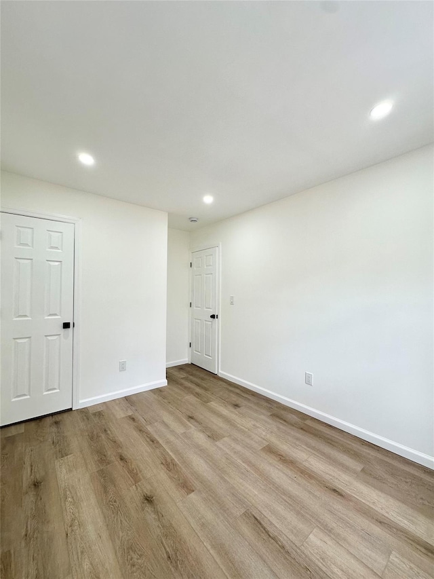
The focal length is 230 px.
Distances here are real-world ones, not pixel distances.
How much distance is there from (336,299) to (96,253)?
2753 mm

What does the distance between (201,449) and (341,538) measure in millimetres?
1087

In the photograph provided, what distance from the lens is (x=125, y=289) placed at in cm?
300

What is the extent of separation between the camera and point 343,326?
7.56ft

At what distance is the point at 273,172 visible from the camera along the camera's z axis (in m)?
2.25

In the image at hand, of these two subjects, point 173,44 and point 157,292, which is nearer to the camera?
point 173,44

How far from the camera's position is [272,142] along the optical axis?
1.81m

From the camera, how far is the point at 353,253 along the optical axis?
2.25m

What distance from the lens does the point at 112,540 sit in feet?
4.07

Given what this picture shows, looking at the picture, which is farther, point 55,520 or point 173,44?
point 55,520

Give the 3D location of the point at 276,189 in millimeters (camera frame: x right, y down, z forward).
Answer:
(675, -1142, 2627)

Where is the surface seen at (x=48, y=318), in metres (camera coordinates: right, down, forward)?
(-1.81, 0.31, 2.48)

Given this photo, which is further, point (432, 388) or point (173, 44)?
point (432, 388)

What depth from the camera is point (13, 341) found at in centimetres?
231

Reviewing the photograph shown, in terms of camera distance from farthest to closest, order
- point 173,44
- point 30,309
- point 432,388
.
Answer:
1. point 30,309
2. point 432,388
3. point 173,44

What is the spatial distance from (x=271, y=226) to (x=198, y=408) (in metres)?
2.42

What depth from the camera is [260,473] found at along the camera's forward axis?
1.72 metres

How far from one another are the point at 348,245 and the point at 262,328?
1442 mm

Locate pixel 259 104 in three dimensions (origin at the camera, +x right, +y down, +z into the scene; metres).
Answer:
(0.26, -1.15, 1.44)

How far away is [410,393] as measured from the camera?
6.23 ft

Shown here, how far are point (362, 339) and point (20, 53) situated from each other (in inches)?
120

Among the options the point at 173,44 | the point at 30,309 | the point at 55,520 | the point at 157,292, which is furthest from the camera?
the point at 157,292

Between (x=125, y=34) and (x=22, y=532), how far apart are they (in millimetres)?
2603
